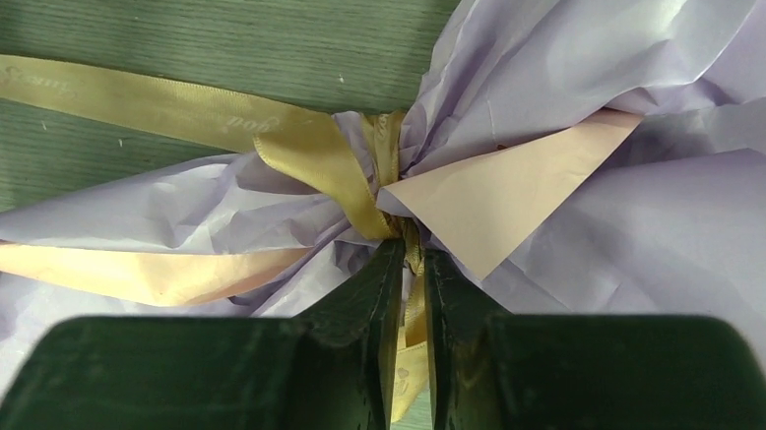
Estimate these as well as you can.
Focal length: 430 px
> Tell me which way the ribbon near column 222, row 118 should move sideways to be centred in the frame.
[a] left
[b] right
b
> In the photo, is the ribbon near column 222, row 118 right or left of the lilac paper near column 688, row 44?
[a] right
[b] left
b
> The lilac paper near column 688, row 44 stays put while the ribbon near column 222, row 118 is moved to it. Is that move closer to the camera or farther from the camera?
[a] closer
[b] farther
a
